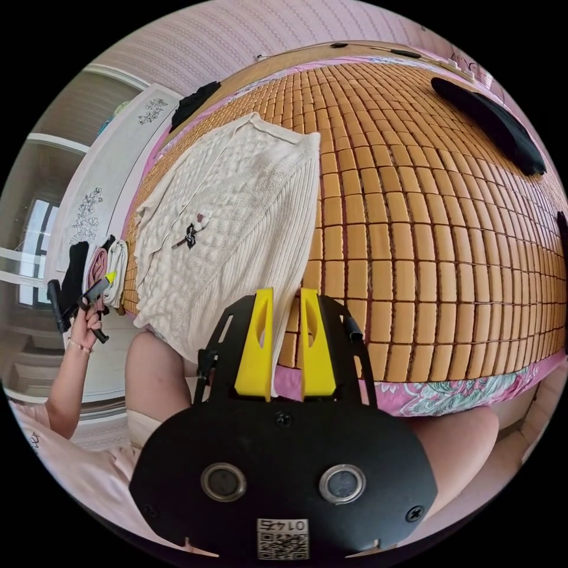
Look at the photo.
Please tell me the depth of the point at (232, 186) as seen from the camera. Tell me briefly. The camera is 240 millimetres from the point at (232, 186).
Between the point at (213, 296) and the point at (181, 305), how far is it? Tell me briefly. It comes to 93 millimetres.
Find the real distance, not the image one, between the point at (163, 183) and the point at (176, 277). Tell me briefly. Best guess: 374 millimetres.
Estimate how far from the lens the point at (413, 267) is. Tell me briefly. 127 millimetres, roughly.
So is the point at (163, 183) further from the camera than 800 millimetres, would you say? no
